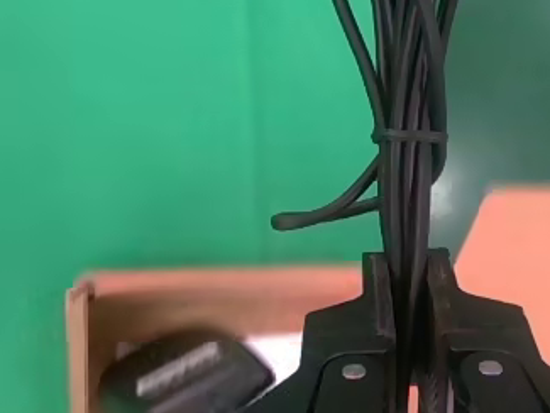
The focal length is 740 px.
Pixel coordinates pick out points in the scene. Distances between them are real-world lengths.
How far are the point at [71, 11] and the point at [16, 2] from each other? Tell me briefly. About 2.5 centimeters.
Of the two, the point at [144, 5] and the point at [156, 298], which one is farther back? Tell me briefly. The point at [144, 5].
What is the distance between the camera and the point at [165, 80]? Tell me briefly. I'd estimate 39.8 centimeters.
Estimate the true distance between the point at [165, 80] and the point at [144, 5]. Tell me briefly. About 4.1 centimeters.
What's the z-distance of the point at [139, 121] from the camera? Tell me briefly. It's 38.5 centimeters away.
